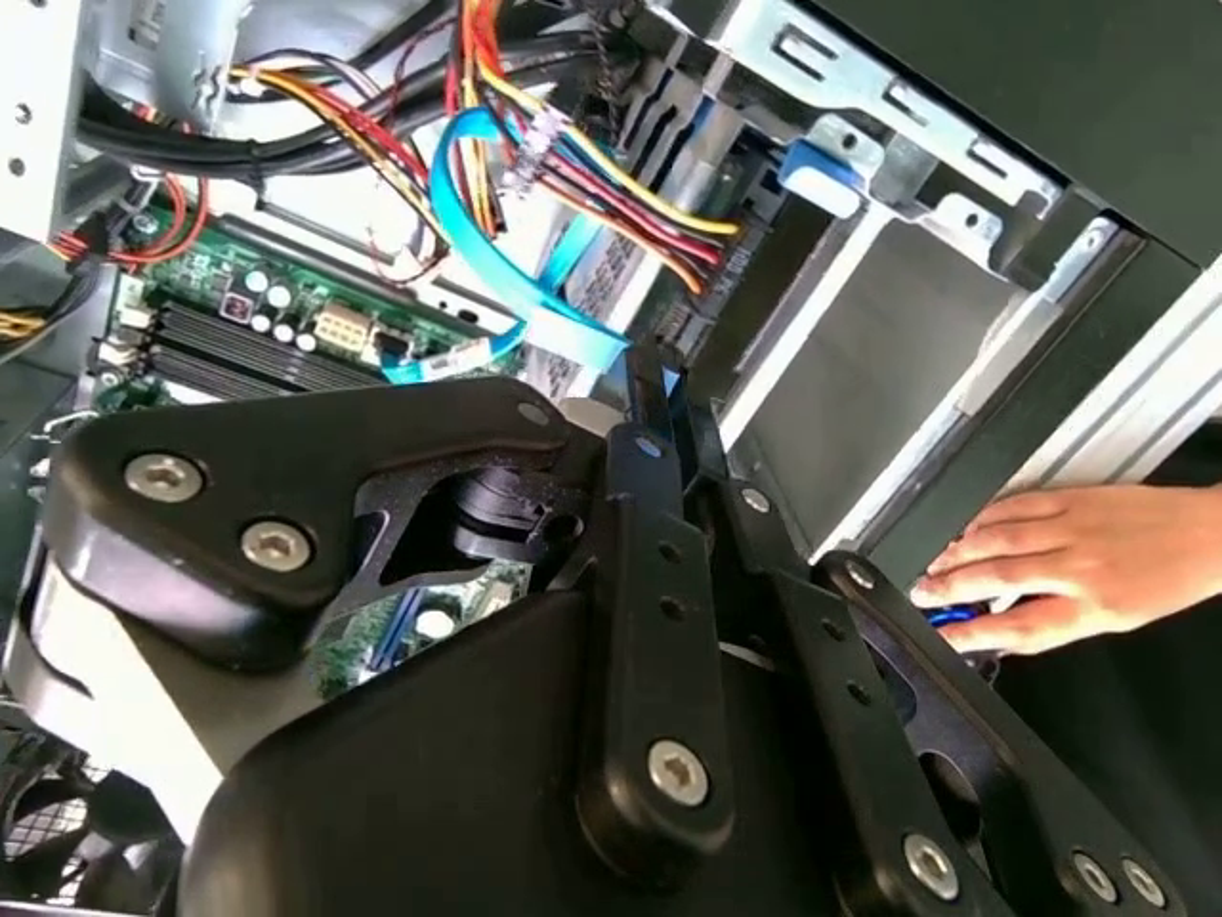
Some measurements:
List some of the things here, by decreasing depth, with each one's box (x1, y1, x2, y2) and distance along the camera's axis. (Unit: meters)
- black cooling fan: [0, 734, 183, 915], 0.311 m
- black cable: [575, 0, 619, 143], 0.264 m
- multicolored wire bundle: [231, 50, 447, 271], 0.221 m
- black cable: [78, 32, 592, 181], 0.195 m
- multicolored wire bundle: [447, 0, 739, 292], 0.152 m

